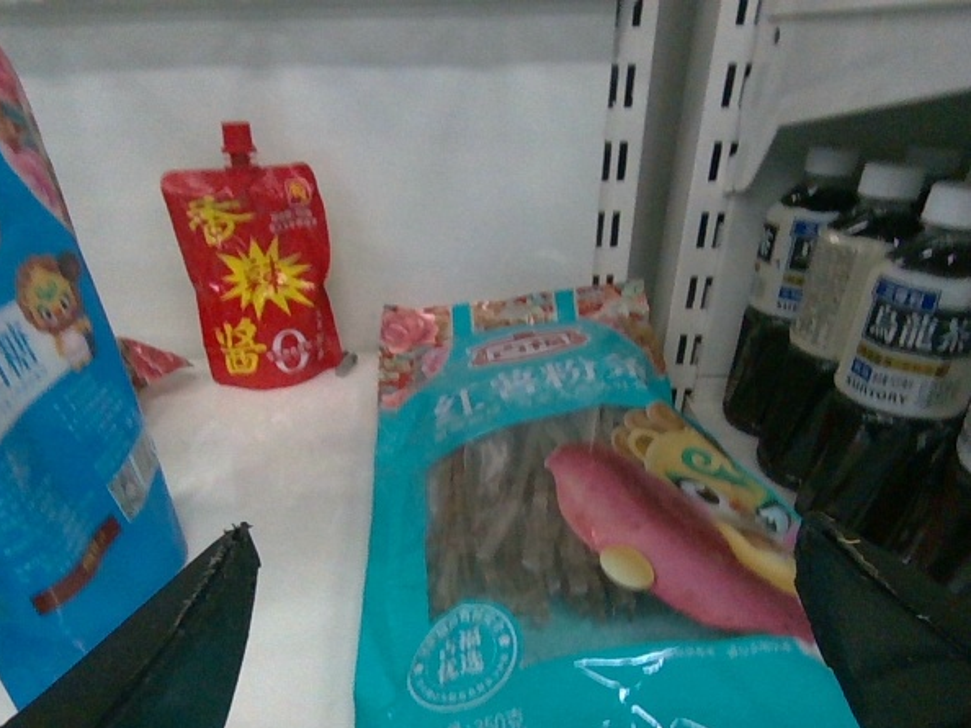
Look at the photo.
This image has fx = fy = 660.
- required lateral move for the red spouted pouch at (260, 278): Left.
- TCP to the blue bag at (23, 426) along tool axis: 12.1 centimeters.
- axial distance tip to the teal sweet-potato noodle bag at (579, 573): 11.0 centimeters.
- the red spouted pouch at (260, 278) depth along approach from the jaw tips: 35.4 centimeters.
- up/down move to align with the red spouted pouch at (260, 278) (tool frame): Down 8.0 centimeters.
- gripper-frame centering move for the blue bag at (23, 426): Left 16.3 centimeters, then down 5.2 centimeters.
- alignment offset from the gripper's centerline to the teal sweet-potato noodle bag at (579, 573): Right 3.7 centimeters, then down 11.3 centimeters.
